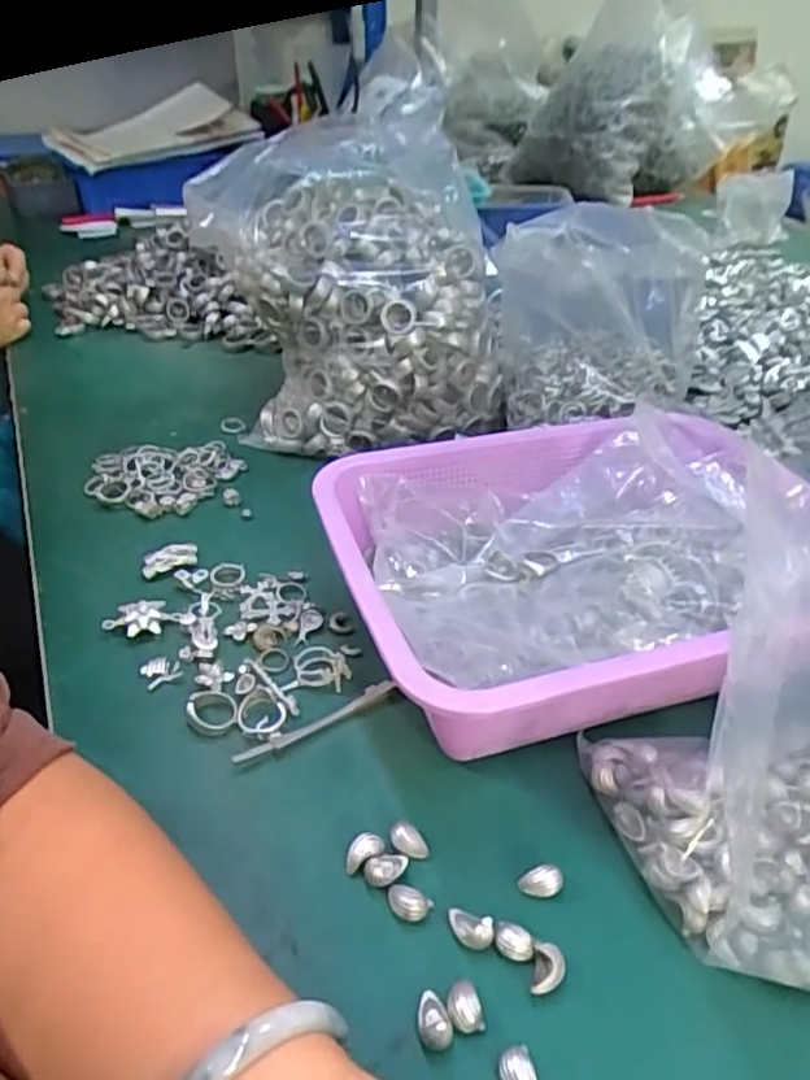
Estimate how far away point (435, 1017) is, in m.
0.285
